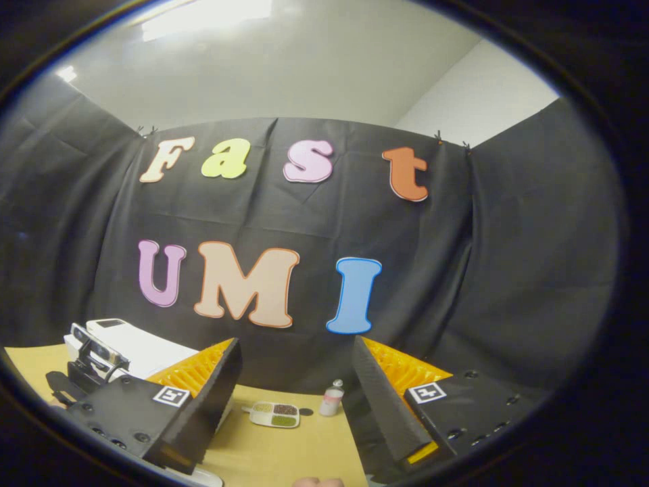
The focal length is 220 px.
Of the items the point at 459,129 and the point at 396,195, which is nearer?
the point at 396,195

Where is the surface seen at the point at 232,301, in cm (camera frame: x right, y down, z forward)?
(-31.1, 22.5, 66.6)

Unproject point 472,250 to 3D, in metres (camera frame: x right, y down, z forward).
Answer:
(0.582, 0.027, 0.705)

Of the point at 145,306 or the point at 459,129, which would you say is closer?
the point at 145,306

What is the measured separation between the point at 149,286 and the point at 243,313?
438 mm

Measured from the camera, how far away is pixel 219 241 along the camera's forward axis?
0.698 metres

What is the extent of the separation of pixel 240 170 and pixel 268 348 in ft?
2.492

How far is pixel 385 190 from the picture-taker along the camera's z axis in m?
0.763

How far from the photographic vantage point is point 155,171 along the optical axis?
2.414 ft

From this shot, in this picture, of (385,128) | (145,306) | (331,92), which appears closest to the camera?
(145,306)

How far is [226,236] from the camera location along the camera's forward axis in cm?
70.2

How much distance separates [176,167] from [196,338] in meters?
0.830

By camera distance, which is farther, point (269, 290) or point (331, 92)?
point (331, 92)

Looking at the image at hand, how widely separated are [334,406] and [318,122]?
1230 millimetres

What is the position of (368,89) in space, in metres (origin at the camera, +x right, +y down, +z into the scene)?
(0.435, -1.488, 1.386)

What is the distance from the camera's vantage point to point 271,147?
2.536 feet

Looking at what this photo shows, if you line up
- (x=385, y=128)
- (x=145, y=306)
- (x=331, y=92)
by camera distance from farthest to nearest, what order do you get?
(x=331, y=92), (x=385, y=128), (x=145, y=306)

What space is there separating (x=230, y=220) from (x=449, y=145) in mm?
1064

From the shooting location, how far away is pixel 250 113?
1.535m

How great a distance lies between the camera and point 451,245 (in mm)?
721

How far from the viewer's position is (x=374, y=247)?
0.732m

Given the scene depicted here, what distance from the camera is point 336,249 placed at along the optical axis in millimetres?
722

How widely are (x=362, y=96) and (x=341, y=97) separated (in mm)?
193
